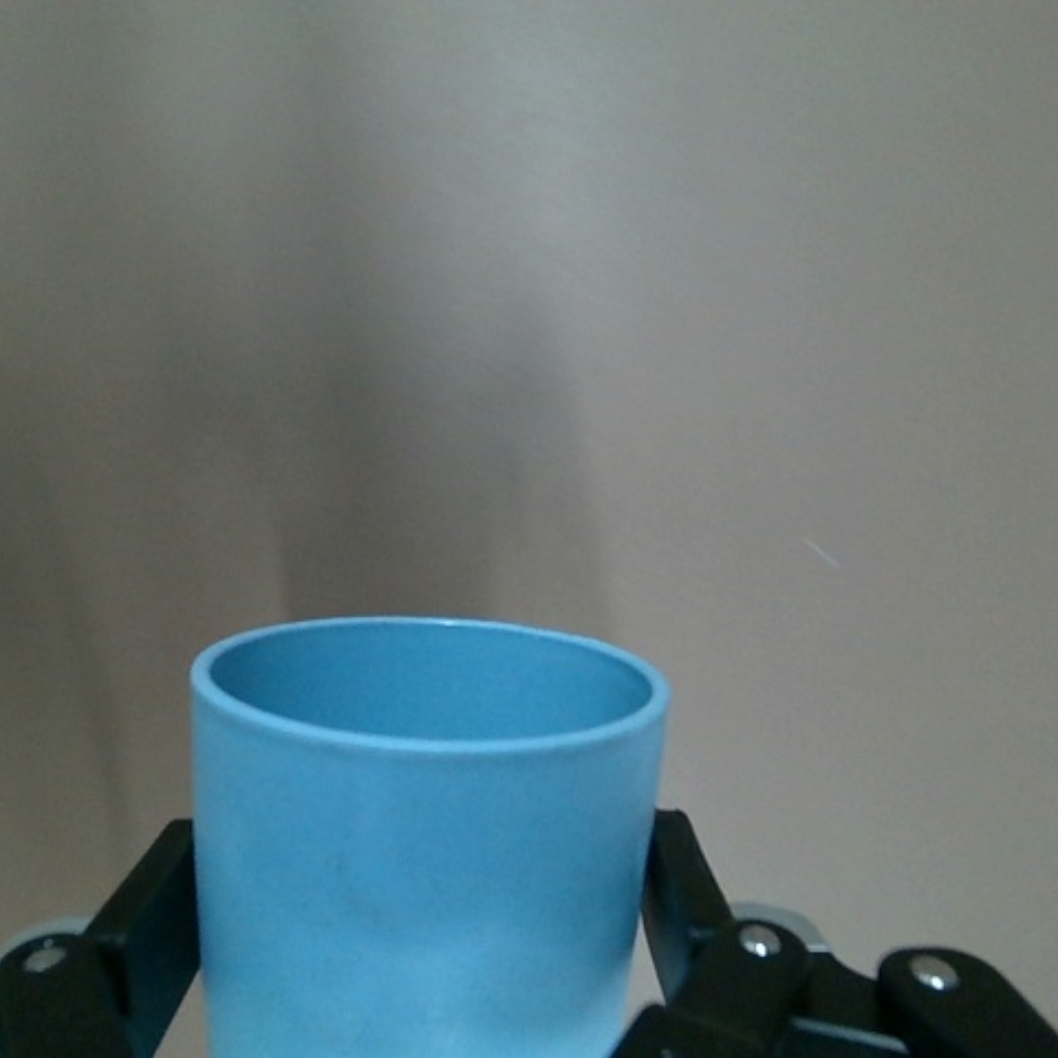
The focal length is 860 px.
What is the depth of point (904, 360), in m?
0.295
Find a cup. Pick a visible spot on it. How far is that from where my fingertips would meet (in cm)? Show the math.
Where the fingertips would meet: pixel (429, 843), depth ≈ 16.4 cm
Cup: pixel (428, 787), depth ≈ 11.2 cm
Forward = object depth - fingertip depth = 11.2 - 16.4 = -5.2 cm
Right of the fingertips ≈ 0.3 cm
Down from the fingertips ≈ -2.6 cm
Straight-line distance = √(forward² + right² + down²) = √((-5.2)² + 0.3² + (-2.6)²) = 5.8 cm
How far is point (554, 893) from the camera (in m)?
0.120
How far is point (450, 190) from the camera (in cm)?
31.3
